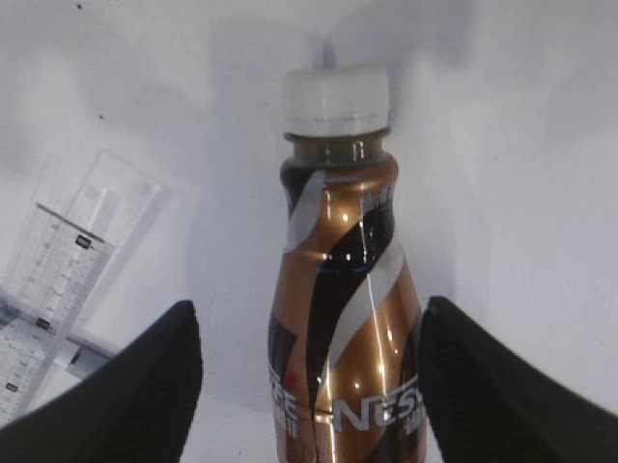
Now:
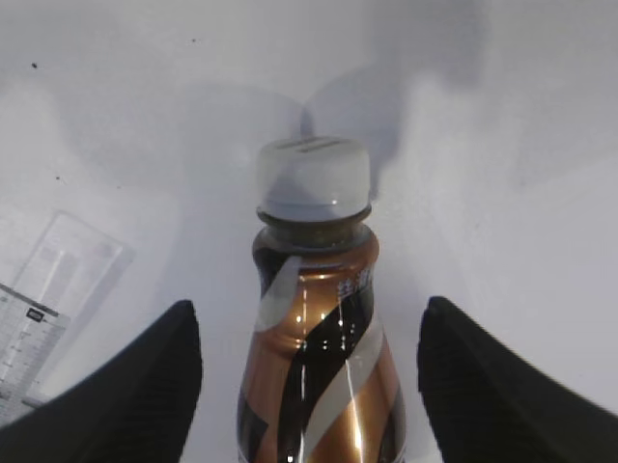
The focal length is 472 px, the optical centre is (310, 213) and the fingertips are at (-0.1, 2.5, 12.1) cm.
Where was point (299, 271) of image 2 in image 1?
[324, 185]
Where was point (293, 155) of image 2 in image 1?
[316, 72]
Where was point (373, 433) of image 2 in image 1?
[392, 350]
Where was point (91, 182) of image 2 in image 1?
[130, 121]
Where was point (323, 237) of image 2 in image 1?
[346, 152]
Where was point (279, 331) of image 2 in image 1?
[307, 245]
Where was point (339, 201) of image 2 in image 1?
[360, 115]
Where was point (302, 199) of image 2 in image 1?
[326, 114]
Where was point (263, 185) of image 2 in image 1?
[288, 107]
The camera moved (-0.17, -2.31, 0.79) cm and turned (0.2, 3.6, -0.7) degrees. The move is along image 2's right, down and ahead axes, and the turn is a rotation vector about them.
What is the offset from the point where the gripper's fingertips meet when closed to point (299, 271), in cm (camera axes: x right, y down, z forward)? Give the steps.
Same point in image 1: (324, 185)
Lens distortion: small
Corrected for the turn = (324, 185) rotated by (-0.2, -3.6, 0.7) degrees = (295, 187)
Parallax in y = 187 - 271 = -84 px
Pixels from centre = 187 - 213 = -26 px
Depth = (focal length × move down - pixels from centre × move ahead) / parallax = (472 × (-2.31) - (-26) × 0.79) / (-84) = (-1090.32 - (-20.54)) / (-84) = -1069.78 / (-84) = 12.7 cm
Right of the camera = (x - centre x) × depth / focal length = (299 - 310) × 12.7 / 472 = -0.3 cm
Down from the camera = (y - centre y) × depth / focal length = (271 - 213) × 12.7 / 472 = 1.6 cm
From the fingertips = (right, down, depth) - fingertips = (-0.3, 1.6, 12.7) - (-0.1, 2.5, 12.1) = (-0.2, -0.9, 0.6) cm
Between the fingers? maybe
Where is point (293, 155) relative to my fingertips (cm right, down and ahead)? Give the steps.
Same point in image 1: (316, 72)
Lens distortion: small
Corrected for the turn = (316, 72) rotated by (-0.2, -3.6, 0.7) degrees = (288, 74)
Parallax in y = 74 - 155 = -81 px
Pixels from centre = 74 - 213 = -139 px
Depth = (focal length × move down - pixels from centre × move ahead) / parallax = (472 × (-2.31) - (-139) × 0.79) / (-81) = (-1090.32 - (-109.81)) / (-81) = -980.51 / (-81) = 12.1 cm
Right of the camera = (x - centre x) × depth / focal length = (293 - 310) × 12.1 / 472 = -0.4 cm
Down from the camera = (y - centre y) × depth / focal length = (155 - 213) × 12.1 / 472 = -1.5 cm
From the fingertips = (right, down, depth) - fingertips = (-0.4, -1.5, 12.1) - (-0.1, 2.5, 12.1) = (-0.3, -4.0, 0.0) cm
Between the fingers? no
